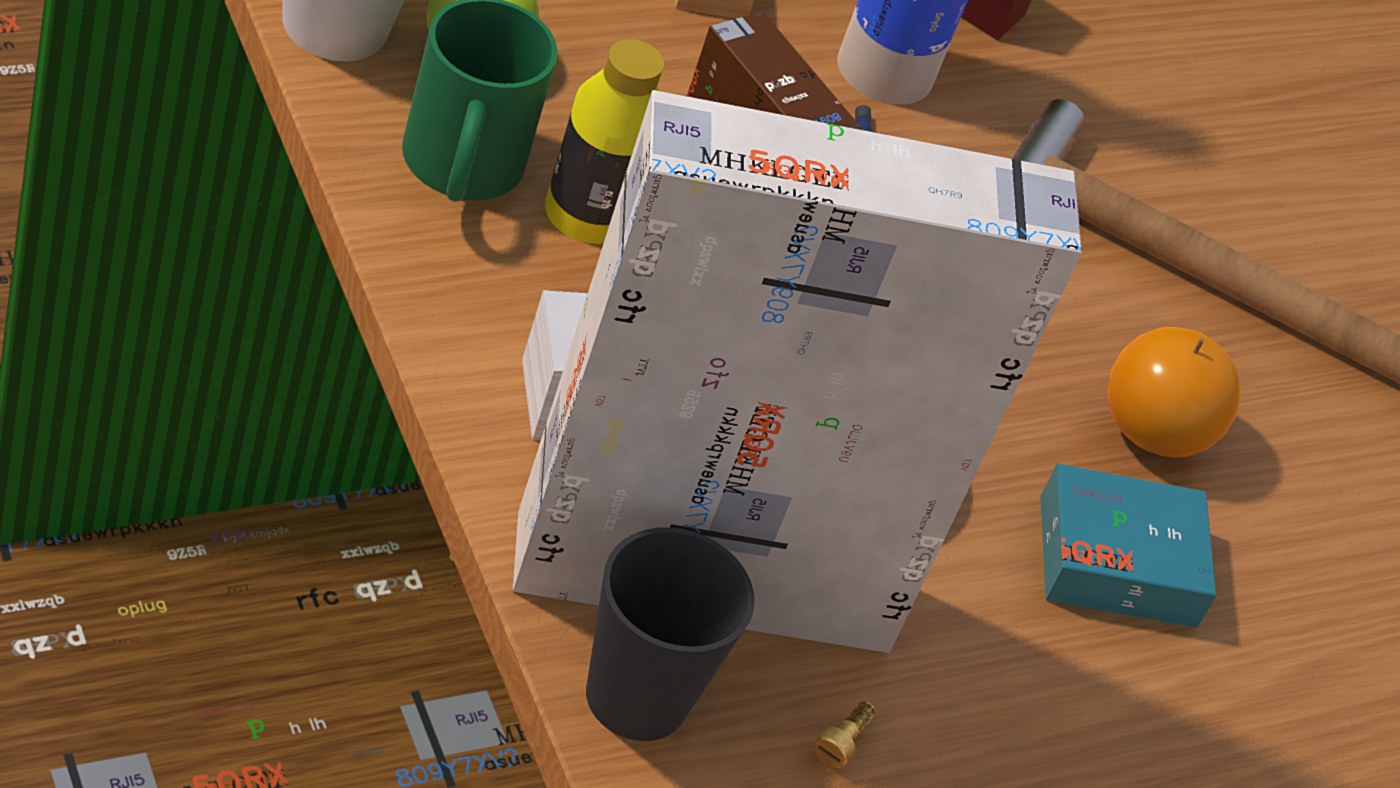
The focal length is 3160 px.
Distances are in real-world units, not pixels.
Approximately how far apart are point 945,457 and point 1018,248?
142mm

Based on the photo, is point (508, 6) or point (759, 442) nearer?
point (759, 442)

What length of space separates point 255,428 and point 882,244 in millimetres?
1314

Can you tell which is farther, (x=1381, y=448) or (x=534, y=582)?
(x=1381, y=448)

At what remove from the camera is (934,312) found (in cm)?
141.7

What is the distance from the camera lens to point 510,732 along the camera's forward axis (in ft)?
8.567

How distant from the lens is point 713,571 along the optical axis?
4.964ft

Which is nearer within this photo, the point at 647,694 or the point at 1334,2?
the point at 647,694

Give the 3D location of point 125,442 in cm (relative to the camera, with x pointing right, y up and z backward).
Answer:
(-46.6, -3.9, -256.7)

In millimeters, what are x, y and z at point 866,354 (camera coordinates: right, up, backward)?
(76, 18, -1438)

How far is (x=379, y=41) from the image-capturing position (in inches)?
70.63

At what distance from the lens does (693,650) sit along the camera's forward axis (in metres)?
1.461

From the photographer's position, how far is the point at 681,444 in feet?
4.877

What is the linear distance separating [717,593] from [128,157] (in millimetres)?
940

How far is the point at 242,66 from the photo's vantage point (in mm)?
2282

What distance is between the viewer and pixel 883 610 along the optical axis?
5.177 feet

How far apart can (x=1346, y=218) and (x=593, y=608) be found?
597 millimetres
